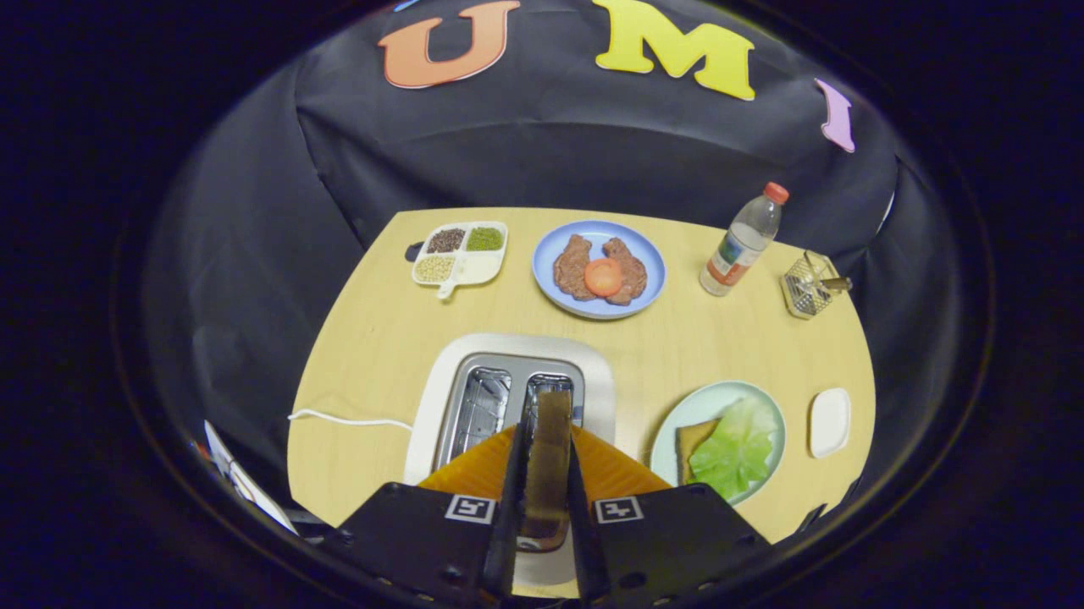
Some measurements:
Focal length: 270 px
The blue plate at (596, 231) — how wide is it in reality?
Answer:
20.9 centimeters
Which is nearer in depth, the blue plate at (596, 231) or the bottle?
Answer:
the bottle
What's the depth of the small white tray at (476, 265) in this frame?
Answer:
42.0 centimeters
